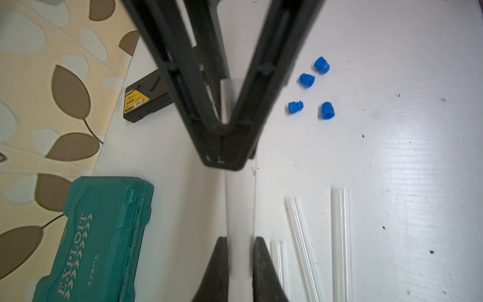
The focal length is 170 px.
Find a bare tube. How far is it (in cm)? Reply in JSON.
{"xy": [339, 194], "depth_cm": 21.0}
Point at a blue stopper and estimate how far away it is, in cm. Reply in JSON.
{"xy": [307, 79], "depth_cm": 25.8}
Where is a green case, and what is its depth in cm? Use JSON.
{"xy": [106, 209], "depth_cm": 28.2}
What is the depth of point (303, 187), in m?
0.228
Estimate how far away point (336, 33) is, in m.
0.274
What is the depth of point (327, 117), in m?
0.240
